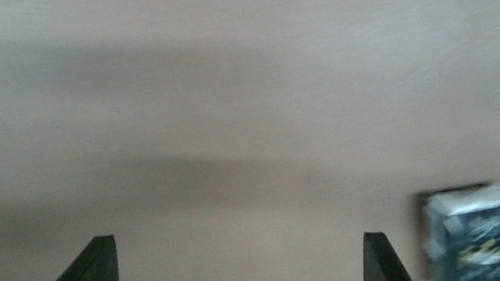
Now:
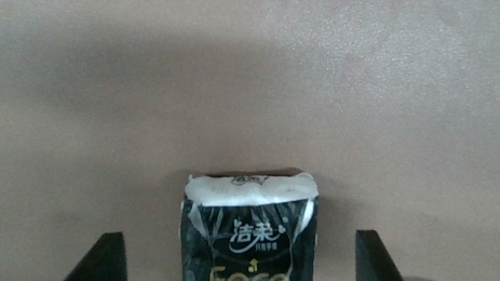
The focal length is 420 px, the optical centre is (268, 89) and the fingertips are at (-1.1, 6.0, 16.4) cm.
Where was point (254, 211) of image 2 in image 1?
[482, 213]
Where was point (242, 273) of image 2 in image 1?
[477, 253]
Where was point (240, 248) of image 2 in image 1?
[475, 237]
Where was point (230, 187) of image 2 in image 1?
[464, 197]
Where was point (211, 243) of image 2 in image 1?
[457, 237]
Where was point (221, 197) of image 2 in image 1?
[461, 206]
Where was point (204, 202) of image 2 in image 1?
[453, 211]
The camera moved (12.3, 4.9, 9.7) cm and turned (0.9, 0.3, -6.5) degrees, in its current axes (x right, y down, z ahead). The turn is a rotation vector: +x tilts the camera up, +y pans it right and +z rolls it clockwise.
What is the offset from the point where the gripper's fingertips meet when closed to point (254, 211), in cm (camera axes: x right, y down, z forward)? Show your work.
Same point in image 1: (482, 213)
Lens distortion: small
Corrected for the turn = (482, 213) rotated by (-0.9, -0.3, 6.5) degrees = (465, 243)
Disparity in x = 465 - 254 = 211 px
Pixels from centre = 465 - 268 = 197 px
Depth = (focal length × move right - pixels from centre × move ahead) / disparity = (420 × 12.3 - 197 × 9.7) / 211 = (5166 - 1910.9) / 211 = 3255.1 / 211 = 15.4 cm
Right of the camera = (x - centre x) × depth / focal length = (254 - 268) × 15.4 / 420 = -0.5 cm
Down from the camera = (y - centre y) × depth / focal length = (211 - 89) × 15.4 / 420 = 4.5 cm
Offset = (right, down, depth) - fingertips = (-0.5, 4.5, 15.4) - (-1.1, 6.0, 16.4) = (0.6, -1.5, -1.0) cm
Would the fingertips close on that exact spot? maybe
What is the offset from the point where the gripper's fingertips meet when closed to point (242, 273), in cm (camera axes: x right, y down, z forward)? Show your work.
Same point in image 1: (477, 253)
Lens distortion: small
Corrected for the turn = (477, 253) rotated by (-0.9, -0.3, 6.5) degrees = (455, 283)
Disparity in x = 455 - 242 = 213 px
Pixels from centre = 455 - 268 = 187 px
Depth = (focal length × move right - pixels from centre × move ahead) / disparity = (420 × 12.3 - 187 × 9.7) / 213 = (5166 - 1813.9) / 213 = 3352.1 / 213 = 15.7 cm
Right of the camera = (x - centre x) × depth / focal length = (242 - 268) × 15.7 / 420 = -1.0 cm
Down from the camera = (y - centre y) × depth / focal length = (273 - 89) × 15.7 / 420 = 6.9 cm
Offset = (right, down, depth) - fingertips = (-1.0, 6.9, 15.7) - (-1.1, 6.0, 16.4) = (0.1, 0.9, -0.7) cm
Would the fingertips close on that exact spot? yes
